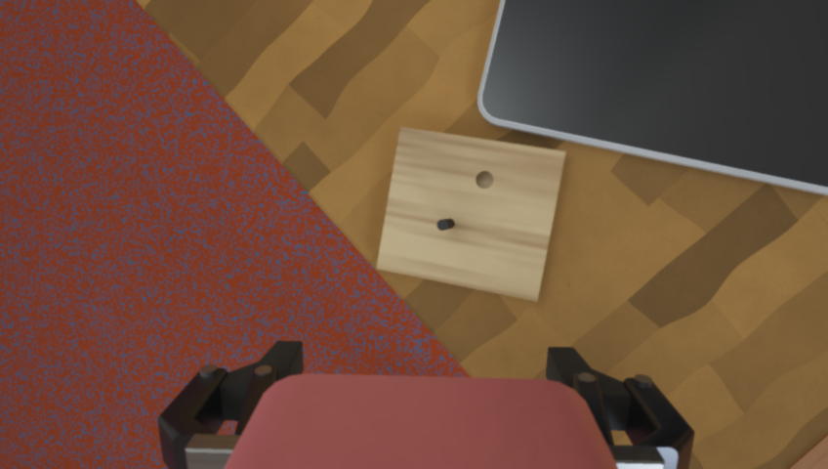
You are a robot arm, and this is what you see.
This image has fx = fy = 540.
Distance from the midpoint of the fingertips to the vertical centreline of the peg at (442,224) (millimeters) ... 42
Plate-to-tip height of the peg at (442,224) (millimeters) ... 20
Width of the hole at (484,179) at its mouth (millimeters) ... 7
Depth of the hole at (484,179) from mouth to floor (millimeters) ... 6
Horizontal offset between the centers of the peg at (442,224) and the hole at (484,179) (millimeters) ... 22
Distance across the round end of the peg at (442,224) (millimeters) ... 4
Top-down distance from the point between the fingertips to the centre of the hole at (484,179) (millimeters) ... 61
